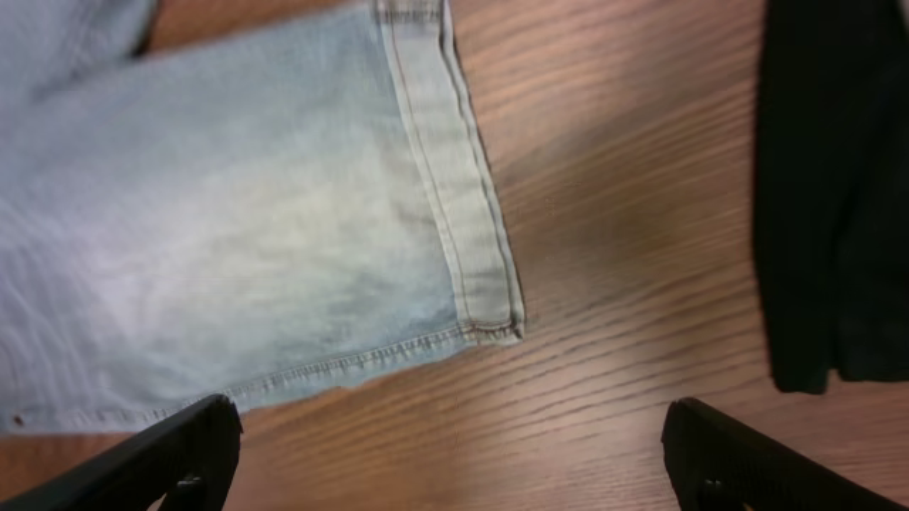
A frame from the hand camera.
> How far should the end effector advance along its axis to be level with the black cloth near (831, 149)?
about 14.0 cm
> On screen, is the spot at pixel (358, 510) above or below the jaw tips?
below
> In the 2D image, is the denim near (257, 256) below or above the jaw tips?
above
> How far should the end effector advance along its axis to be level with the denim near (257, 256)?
about 20.3 cm
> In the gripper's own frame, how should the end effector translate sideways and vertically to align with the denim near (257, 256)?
left 12.9 cm, down 5.7 cm
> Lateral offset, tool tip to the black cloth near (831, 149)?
right 17.4 cm
